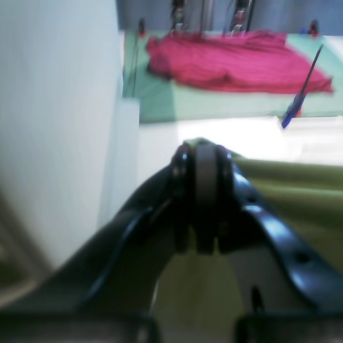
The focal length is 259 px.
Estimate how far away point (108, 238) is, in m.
0.068
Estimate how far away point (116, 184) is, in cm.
61.1
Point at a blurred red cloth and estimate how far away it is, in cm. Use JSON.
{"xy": [232, 62], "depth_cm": 98.6}
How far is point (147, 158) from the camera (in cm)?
67.6
